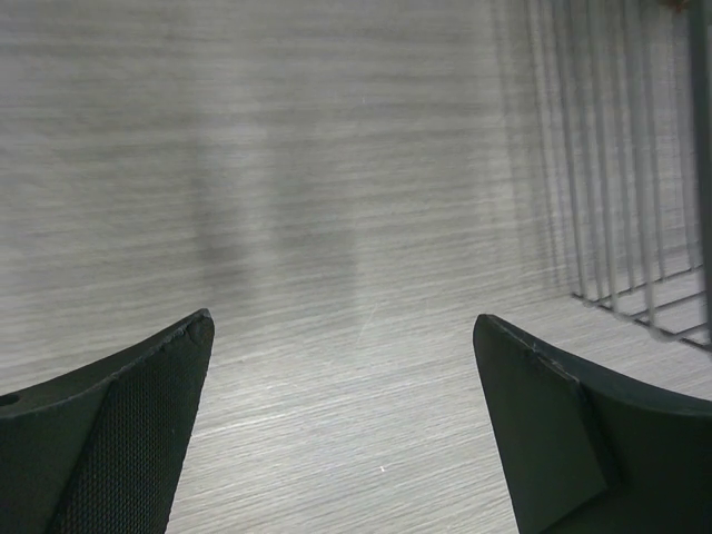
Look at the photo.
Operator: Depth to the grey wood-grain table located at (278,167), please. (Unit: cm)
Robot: 23.0 cm
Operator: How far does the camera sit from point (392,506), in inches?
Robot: 10.7 in
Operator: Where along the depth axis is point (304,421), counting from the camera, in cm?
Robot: 24.7 cm
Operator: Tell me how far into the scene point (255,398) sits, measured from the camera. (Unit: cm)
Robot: 23.7 cm
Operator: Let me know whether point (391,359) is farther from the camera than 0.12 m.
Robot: Yep
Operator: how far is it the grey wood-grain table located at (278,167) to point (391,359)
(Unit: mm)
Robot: 128 mm
